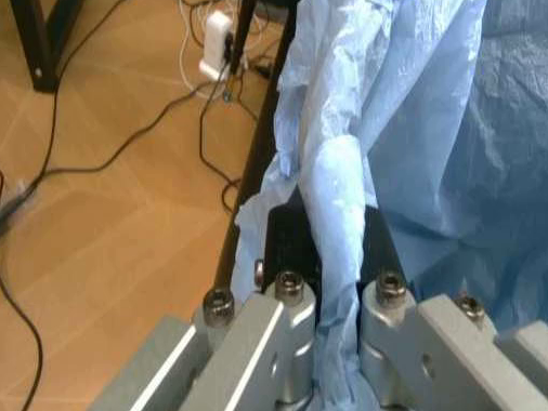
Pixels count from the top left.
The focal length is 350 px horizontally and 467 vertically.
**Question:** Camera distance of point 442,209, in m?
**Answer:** around 0.18 m

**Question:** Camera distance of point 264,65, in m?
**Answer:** around 1.38 m

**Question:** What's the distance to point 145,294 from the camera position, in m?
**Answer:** around 0.87 m

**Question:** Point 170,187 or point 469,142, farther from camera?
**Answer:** point 170,187

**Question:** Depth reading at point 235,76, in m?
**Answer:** around 1.30 m

